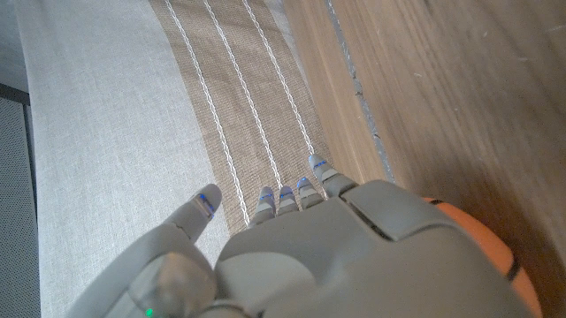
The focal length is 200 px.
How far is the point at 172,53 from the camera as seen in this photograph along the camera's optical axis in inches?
23.58

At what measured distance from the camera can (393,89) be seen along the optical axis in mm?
209

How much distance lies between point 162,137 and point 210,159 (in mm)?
154

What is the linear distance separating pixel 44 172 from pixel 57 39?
40.3cm

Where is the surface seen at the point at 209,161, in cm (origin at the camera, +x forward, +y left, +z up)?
(52.8, 18.5, 0.6)

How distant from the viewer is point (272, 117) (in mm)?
540

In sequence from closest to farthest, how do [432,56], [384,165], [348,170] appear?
[432,56], [384,165], [348,170]

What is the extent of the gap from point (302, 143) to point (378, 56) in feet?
1.029

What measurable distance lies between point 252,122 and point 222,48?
240 mm

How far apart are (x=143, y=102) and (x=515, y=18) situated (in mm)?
705

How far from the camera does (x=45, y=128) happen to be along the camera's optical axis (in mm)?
580

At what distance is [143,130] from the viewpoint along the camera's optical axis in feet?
1.838

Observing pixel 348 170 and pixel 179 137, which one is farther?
pixel 179 137

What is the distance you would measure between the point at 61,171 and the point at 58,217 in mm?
116

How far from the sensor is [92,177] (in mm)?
546

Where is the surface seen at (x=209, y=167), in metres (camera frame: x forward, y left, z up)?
(0.525, 0.184, -0.009)

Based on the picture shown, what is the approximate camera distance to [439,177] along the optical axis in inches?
7.16

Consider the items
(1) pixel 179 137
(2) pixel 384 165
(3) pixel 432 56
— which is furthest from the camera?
(1) pixel 179 137

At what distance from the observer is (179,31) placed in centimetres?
61.1

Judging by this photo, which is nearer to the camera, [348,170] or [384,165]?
[384,165]

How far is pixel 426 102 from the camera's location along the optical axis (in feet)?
0.562

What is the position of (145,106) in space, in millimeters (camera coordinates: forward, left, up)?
(573, 386, 152)
